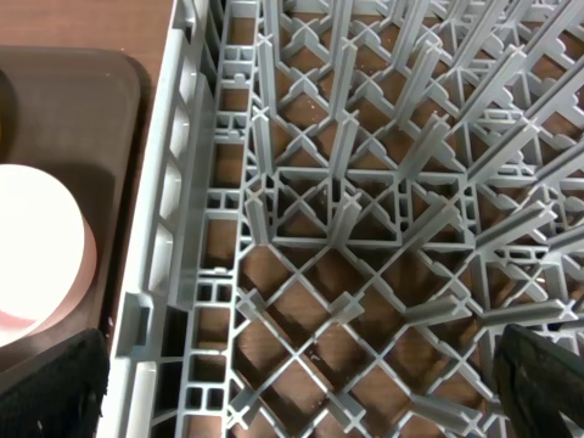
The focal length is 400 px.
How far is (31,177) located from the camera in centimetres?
25.9

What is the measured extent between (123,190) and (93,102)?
88mm

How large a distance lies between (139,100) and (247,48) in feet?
0.332

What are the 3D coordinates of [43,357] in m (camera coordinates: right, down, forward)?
(-0.049, 0.027, 0.077)

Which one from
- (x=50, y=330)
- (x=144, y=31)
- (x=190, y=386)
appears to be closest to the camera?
(x=190, y=386)

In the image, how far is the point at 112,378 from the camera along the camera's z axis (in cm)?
17.4

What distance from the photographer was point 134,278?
0.617 feet

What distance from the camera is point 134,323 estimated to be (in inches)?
7.62

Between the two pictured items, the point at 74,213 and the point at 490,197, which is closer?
the point at 74,213

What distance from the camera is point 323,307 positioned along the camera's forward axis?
28.2cm

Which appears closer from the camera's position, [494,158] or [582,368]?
[582,368]

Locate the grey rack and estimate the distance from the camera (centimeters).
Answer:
(396, 219), 28.9 centimeters

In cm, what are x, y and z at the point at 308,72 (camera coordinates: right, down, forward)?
(1.4, -12.7, 34.0)

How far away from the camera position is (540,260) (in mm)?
283

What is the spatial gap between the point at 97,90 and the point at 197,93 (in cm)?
12.4

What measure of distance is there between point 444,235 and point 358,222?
64 mm

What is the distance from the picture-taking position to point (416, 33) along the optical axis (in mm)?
305

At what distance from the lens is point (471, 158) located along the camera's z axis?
306 millimetres
